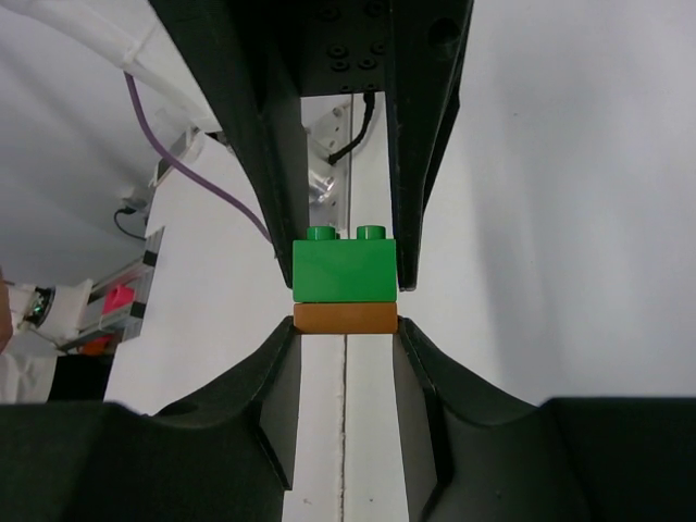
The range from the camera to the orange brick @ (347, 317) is 13 centimeters.
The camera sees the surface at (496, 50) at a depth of 45 centimeters.
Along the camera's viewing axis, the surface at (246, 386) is 9 centimeters out.
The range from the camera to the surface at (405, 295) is 42 centimeters.
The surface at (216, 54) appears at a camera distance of 11 centimeters.
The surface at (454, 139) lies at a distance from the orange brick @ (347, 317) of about 37 centimeters.
